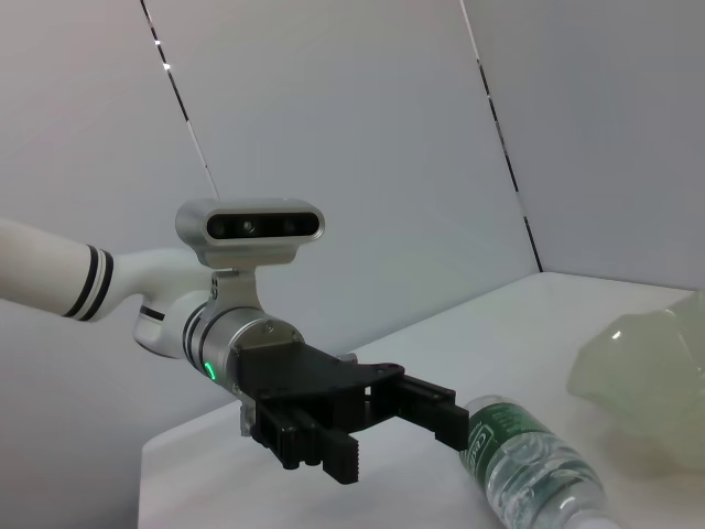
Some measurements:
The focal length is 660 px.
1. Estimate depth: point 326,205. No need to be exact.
I'd say 90 centimeters.
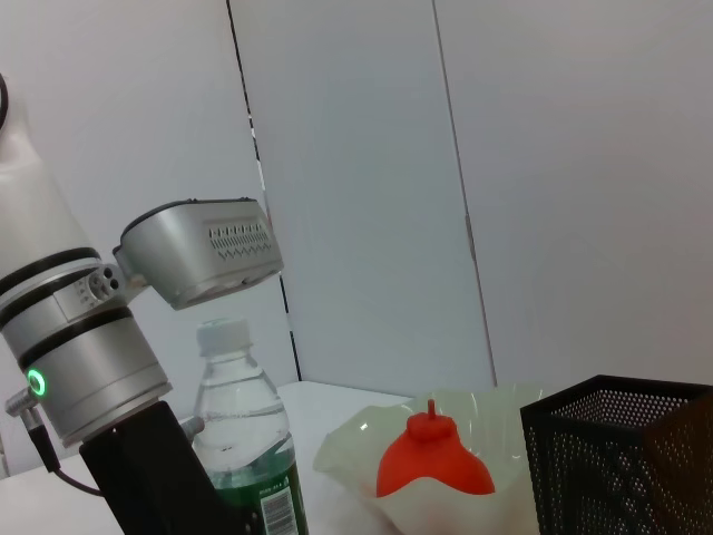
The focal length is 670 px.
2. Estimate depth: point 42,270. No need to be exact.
I'd say 31 centimeters.
